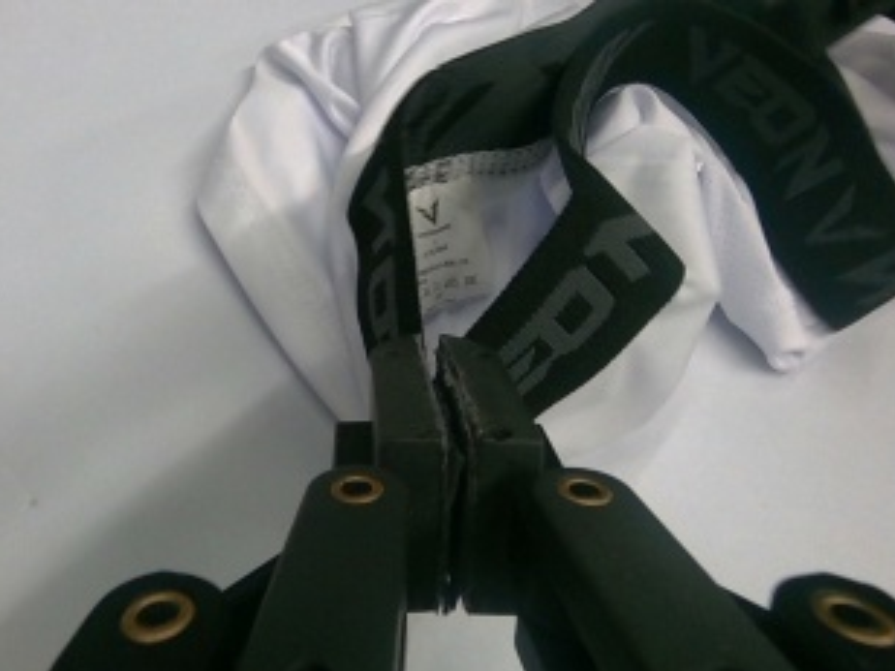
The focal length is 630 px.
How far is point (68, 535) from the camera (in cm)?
12.6
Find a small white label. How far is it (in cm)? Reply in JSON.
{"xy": [448, 236], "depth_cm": 16.8}
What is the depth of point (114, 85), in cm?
20.1
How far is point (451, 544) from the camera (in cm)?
8.1
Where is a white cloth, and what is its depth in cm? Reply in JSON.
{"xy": [335, 79], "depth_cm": 21.4}
